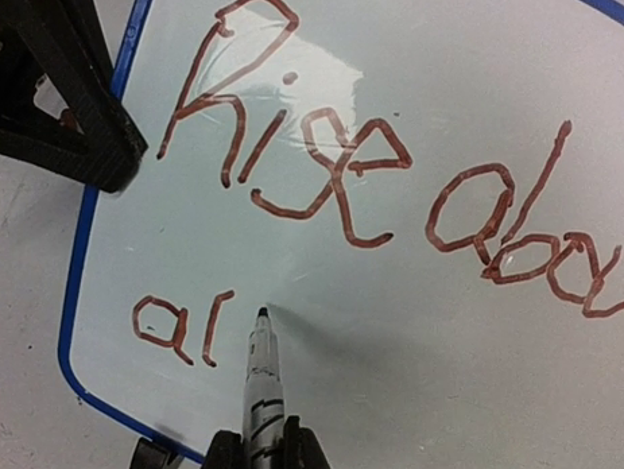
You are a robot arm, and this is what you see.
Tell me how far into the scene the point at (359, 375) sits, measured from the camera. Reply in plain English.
The point at (359, 375) appears at a camera distance of 149 mm.

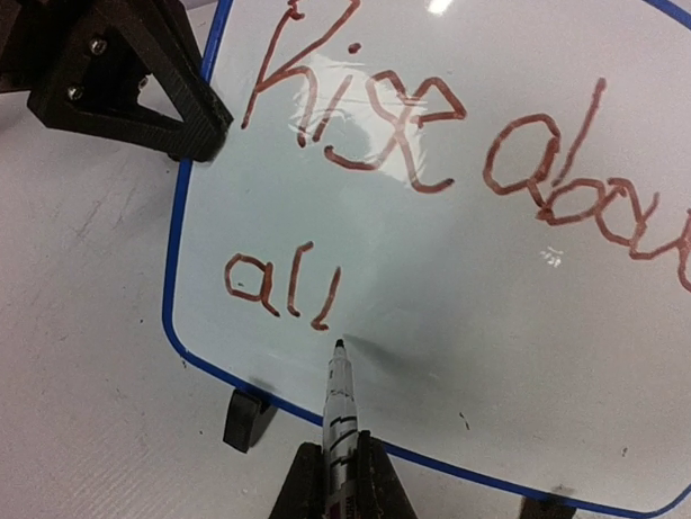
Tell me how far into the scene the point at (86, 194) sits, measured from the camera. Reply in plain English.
The point at (86, 194) appears at a camera distance of 263 mm.

